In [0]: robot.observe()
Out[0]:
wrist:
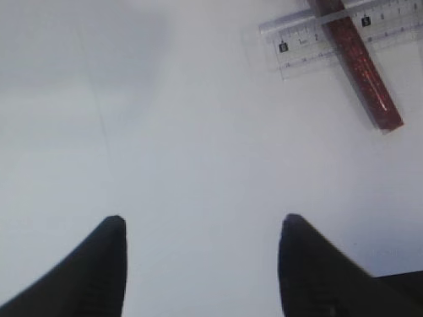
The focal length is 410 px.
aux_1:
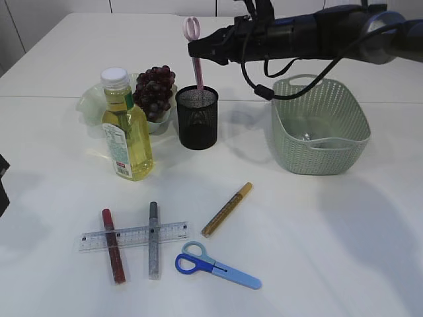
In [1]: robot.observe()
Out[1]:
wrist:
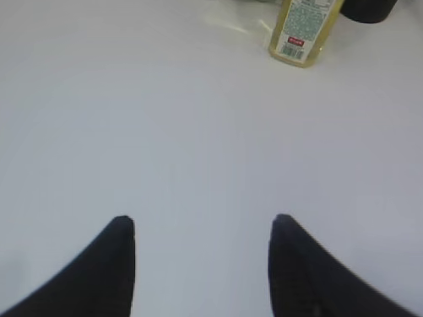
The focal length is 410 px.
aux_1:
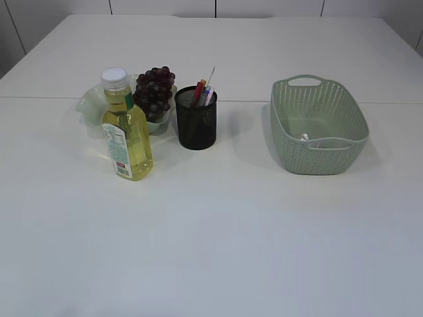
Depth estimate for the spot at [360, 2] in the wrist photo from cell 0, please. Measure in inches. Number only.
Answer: 10.0
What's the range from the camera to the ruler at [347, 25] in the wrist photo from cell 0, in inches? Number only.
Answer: 9.6
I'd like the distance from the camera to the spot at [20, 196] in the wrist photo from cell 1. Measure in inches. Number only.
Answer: 14.7
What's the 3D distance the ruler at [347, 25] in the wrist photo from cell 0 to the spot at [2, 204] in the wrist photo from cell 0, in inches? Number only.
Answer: 9.6
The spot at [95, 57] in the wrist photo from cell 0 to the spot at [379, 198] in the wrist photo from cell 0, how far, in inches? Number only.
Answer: 8.2
